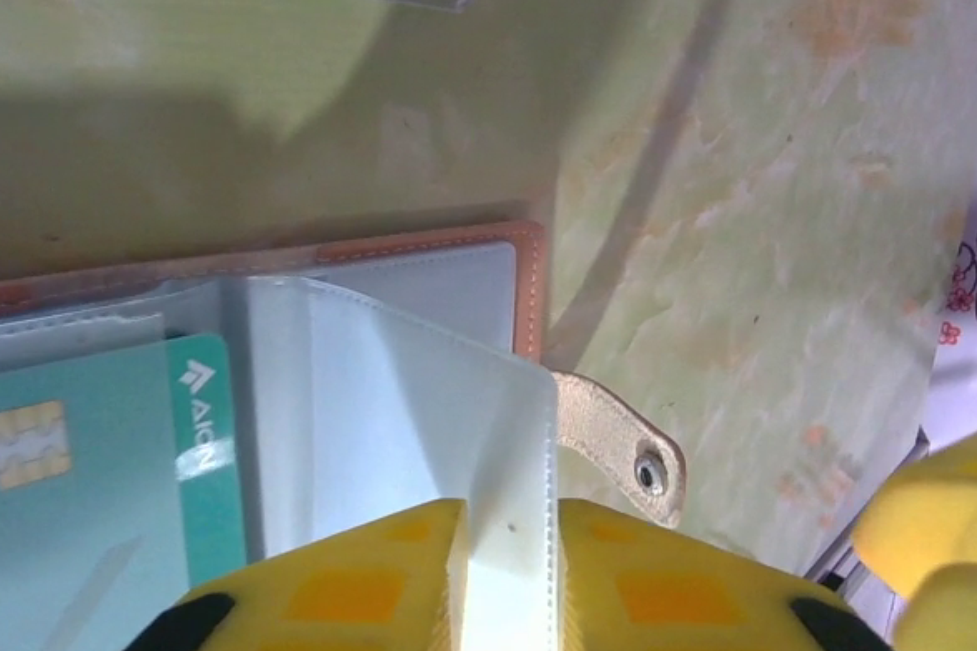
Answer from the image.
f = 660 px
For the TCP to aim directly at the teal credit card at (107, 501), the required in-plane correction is 2 in left and 0 in down.
